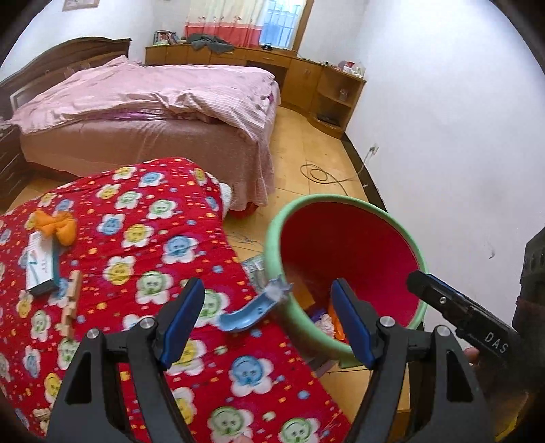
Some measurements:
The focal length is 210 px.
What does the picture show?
A black gripper reaches over red floral fabric with a few small items on it, beside a tub that is green outside and red inside, with a bed and a wooden cabinet behind.
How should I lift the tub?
By its rim, keeping it level
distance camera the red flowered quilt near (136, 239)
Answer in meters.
approximately 0.209 m
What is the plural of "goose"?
Geese
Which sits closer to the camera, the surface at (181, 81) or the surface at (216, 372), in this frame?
the surface at (216, 372)
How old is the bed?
I can't tell the bed's age from a photo.
